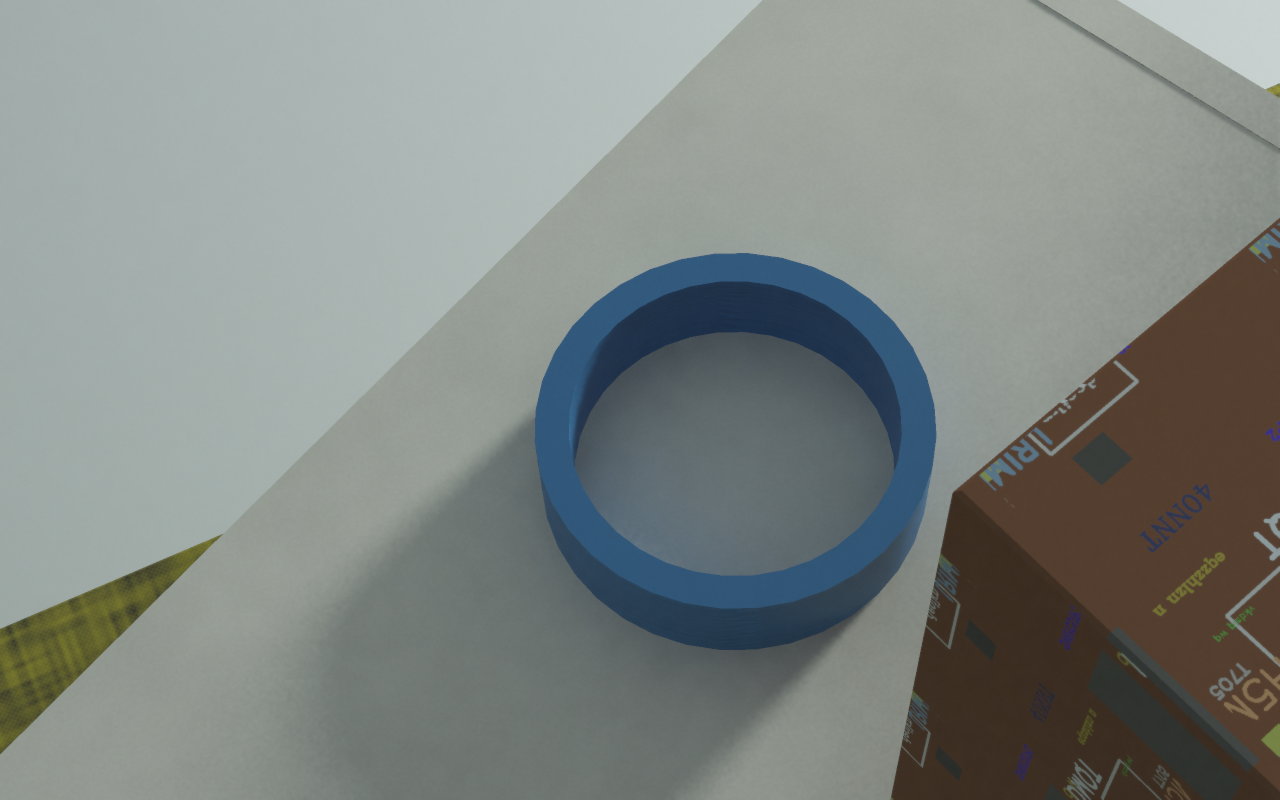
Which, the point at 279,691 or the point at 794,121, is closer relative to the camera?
the point at 279,691

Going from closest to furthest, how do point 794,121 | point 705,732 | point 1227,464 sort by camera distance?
point 1227,464
point 705,732
point 794,121

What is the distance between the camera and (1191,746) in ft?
1.011

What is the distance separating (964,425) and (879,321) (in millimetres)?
35

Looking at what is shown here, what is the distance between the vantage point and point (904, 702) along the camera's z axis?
1.710ft

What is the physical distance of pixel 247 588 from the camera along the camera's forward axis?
539 millimetres

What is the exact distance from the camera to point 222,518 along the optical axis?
1708 mm

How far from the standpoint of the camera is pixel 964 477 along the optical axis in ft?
1.796

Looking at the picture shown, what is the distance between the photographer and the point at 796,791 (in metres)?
0.512

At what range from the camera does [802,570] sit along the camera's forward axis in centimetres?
51.1

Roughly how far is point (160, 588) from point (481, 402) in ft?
1.238

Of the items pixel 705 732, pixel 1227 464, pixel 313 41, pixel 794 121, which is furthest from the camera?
pixel 313 41

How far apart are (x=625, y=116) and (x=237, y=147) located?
1.028 feet

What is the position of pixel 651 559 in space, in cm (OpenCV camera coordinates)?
(0.3, 3.5, 51.3)

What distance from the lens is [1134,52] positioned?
604 millimetres

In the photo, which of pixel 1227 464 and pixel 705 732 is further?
pixel 705 732

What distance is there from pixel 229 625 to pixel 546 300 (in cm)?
11.2

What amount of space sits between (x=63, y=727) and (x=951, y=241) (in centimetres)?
24.3

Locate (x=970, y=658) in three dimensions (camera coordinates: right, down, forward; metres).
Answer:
(0.051, 0.040, 0.354)

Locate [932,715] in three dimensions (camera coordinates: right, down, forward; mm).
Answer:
(49, 52, 385)

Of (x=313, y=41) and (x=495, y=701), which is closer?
(x=495, y=701)

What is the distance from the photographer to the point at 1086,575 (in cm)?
31.2

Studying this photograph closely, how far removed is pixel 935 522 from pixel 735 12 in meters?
1.416
